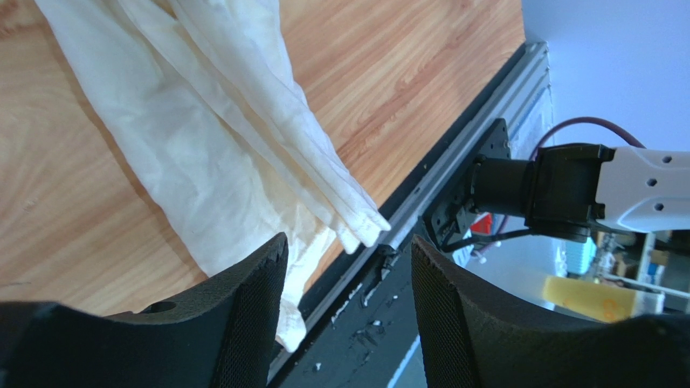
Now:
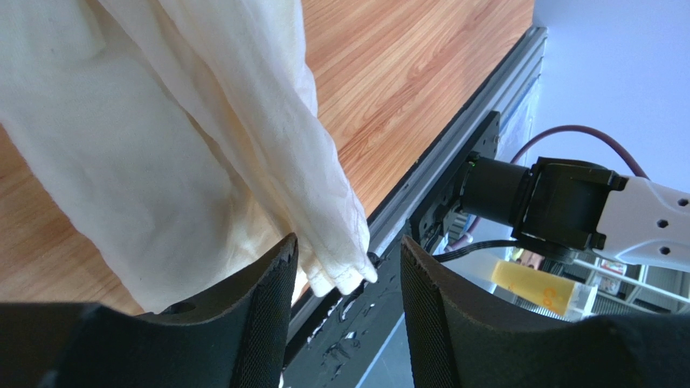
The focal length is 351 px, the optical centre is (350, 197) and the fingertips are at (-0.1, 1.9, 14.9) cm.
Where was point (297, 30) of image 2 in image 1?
[282, 55]
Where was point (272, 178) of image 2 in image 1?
[287, 148]
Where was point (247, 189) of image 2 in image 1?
[267, 168]
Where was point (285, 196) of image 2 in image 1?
[300, 160]
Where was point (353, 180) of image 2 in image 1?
[357, 174]
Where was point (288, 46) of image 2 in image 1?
[281, 65]
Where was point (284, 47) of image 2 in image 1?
[279, 66]
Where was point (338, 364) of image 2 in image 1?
[366, 351]
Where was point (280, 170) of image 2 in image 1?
[292, 139]
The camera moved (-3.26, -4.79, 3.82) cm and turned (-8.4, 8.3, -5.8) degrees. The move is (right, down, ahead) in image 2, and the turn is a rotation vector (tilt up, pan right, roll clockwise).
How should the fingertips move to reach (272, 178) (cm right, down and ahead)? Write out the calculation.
Same point in image 1: (287, 148)
Lens distortion: small
Corrected for the turn = (287, 148) rotated by (8.4, -8.3, 5.8) degrees = (238, 82)
Shift in y = 82 − 178 = -96 px
Pixels from centre = 82 − 197 = -115 px
Depth = (focal length × move down − pixels from centre × move ahead) ÷ shift = (351 × (-4.79) − (-115) × 3.82) ÷ (-96) = (-1681.29 − (-439.3)) ÷ (-96) = -1241.99 ÷ (-96) = 12.9 cm
Right of the camera = (x − centre x) × depth ÷ focal length = (272 − 350) × 12.9 ÷ 351 = -2.9 cm
Down from the camera = (y − centre y) × depth ÷ focal length = (178 − 197) × 12.9 ÷ 351 = -0.7 cm
From the fingertips = (right, down, depth) − fingertips = (-2.9, -0.7, 12.9) − (-0.1, 1.9, 14.9) = (-2.8, -2.6, -2.0) cm
Would the fingertips close on that exact spot? no
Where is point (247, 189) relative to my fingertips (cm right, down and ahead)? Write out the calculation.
Same point in image 1: (267, 168)
Lens distortion: small
Corrected for the turn = (267, 168) rotated by (8.4, -8.3, 5.8) degrees = (214, 101)
Shift in y = 101 − 189 = -88 px
Pixels from centre = 101 − 197 = -96 px
Depth = (focal length × move down − pixels from centre × move ahead) ÷ shift = (351 × (-4.79) − (-96) × 3.82) ÷ (-88) = (-1681.29 − (-366.72)) ÷ (-88) = -1314.57 ÷ (-88) = 14.9 cm
Right of the camera = (x − centre x) × depth ÷ focal length = (247 − 350) × 14.9 ÷ 351 = -4.4 cm
Down from the camera = (y − centre y) × depth ÷ focal length = (189 − 197) × 14.9 ÷ 351 = -0.3 cm
From the fingertips = (right, down, depth) − fingertips = (-4.4, -0.3, 14.9) − (-0.1, 1.9, 14.9) = (-4.3, -2.2, 0.0) cm
Would the fingertips close on that exact spot? no
